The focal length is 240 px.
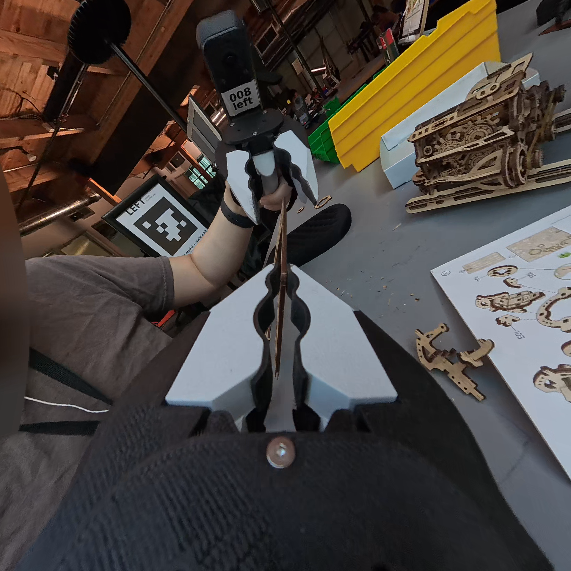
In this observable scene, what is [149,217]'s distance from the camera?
31.44 inches

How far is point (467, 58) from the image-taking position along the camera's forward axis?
1.286 ft

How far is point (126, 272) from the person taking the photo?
1.333ft

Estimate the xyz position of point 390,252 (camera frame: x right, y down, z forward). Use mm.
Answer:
(119, -37, 271)

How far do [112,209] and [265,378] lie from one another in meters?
0.88

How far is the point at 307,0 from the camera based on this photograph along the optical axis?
14.824 ft

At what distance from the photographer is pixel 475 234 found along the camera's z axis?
0.692 ft

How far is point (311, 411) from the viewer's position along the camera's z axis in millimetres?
198

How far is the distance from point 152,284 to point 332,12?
691.4cm

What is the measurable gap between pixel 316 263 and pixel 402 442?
0.33m

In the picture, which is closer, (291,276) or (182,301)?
(291,276)

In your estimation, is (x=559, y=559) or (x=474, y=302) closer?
(x=559, y=559)

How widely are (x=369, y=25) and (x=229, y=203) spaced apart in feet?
19.71

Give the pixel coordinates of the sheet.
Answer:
(281, 309)

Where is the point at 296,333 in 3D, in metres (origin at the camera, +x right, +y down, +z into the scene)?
(0.014, 0.057, 0.288)

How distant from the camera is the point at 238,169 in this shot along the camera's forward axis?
24.2 cm

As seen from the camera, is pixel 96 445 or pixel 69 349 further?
pixel 69 349

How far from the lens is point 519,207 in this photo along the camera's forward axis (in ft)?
0.65
